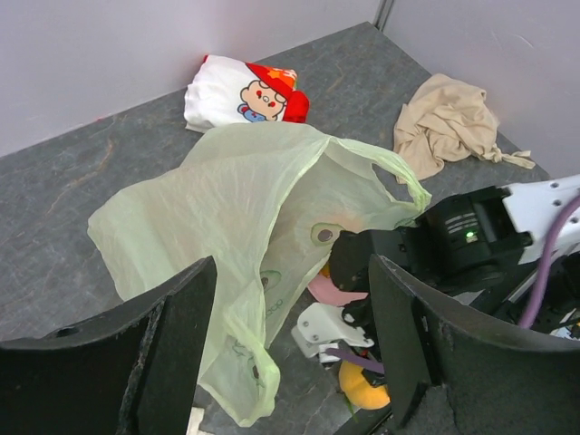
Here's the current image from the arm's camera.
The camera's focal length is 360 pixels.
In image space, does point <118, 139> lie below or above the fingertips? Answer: above
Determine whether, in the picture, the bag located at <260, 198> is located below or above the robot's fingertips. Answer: above
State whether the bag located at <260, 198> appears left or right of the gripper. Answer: left
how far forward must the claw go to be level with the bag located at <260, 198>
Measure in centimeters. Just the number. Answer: 19.7
